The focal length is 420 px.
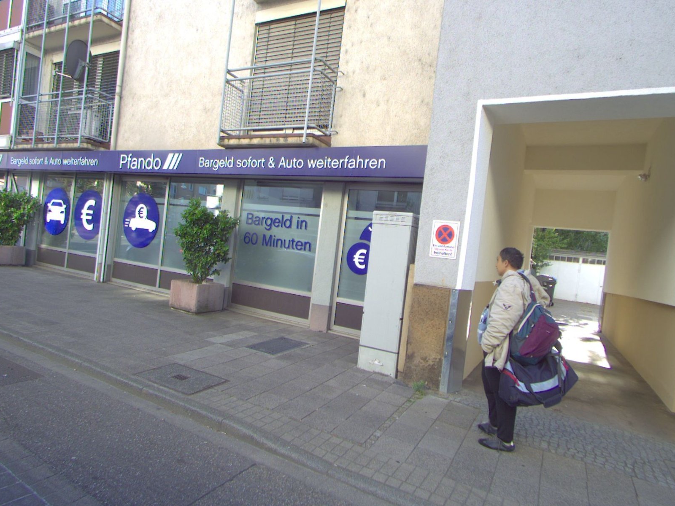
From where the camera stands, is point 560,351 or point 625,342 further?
point 625,342

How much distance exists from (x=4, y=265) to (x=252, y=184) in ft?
24.1

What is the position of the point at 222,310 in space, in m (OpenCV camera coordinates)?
(-2.13, 1.03, 7.70)

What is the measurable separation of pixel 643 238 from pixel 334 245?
5.77 meters

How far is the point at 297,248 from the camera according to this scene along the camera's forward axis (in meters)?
7.29

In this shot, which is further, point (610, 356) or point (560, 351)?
point (610, 356)

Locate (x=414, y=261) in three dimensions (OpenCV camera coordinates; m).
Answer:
(0.93, 0.10, 5.05)

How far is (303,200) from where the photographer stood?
10389mm

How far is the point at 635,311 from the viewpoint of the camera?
8.09 m

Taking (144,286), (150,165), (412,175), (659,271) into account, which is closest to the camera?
(412,175)

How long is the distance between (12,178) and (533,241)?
16.1 m

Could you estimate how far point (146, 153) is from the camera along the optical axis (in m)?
8.44

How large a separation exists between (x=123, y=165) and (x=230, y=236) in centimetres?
331

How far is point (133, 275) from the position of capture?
929 cm

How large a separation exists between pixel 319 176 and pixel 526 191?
6318mm

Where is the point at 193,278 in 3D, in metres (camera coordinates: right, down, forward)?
(-2.57, 0.44, 7.37)

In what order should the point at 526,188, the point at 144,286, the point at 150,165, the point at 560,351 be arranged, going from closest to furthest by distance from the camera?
1. the point at 560,351
2. the point at 150,165
3. the point at 144,286
4. the point at 526,188

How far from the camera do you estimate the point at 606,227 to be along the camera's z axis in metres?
12.7

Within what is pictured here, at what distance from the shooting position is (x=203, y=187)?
1034 cm

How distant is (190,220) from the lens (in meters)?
7.04

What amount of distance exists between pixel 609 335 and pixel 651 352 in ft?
17.5

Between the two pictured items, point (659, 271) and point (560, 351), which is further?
point (659, 271)

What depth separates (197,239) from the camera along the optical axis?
23.5ft
